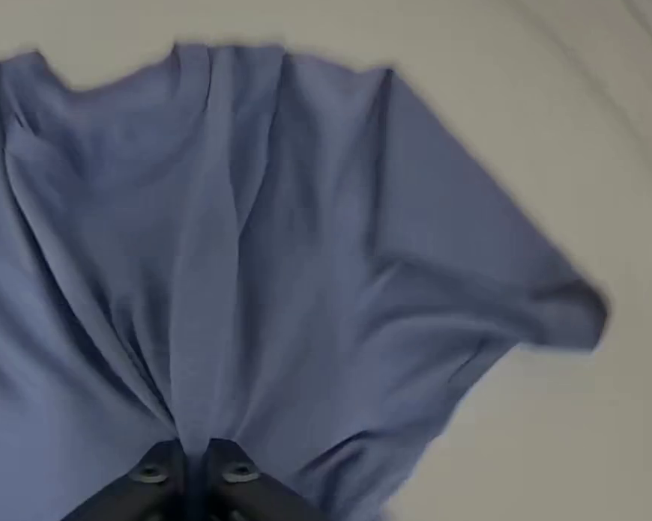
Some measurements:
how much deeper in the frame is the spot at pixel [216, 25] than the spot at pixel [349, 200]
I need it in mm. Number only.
46

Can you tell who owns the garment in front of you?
No, the photo doesn't show its owner

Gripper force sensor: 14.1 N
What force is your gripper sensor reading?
My gripper force sensor reads 14.1 N.

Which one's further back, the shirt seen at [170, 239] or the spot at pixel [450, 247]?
spot at pixel [450, 247]

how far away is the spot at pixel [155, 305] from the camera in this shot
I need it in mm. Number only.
172

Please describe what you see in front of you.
A blue-grey shirt with a short sleeve is spread over a plain, pale beige surface. My dark gripper jaws are at the bottom of the view, pinching the fabric and pulling it into long folds.

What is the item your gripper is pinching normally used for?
Wearing on the upper body

